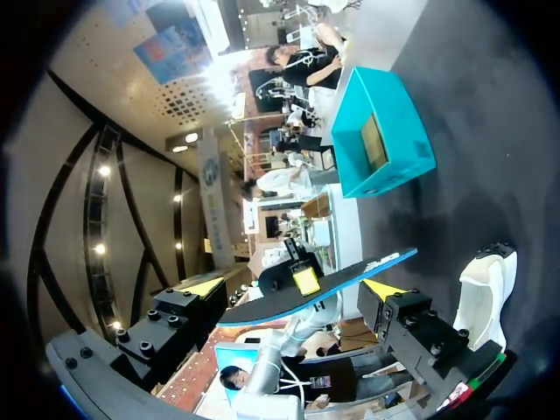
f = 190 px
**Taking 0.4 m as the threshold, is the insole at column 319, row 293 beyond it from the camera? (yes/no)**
No

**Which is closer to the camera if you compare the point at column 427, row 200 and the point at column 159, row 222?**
The point at column 427, row 200

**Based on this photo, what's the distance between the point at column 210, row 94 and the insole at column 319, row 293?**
~6.34 m

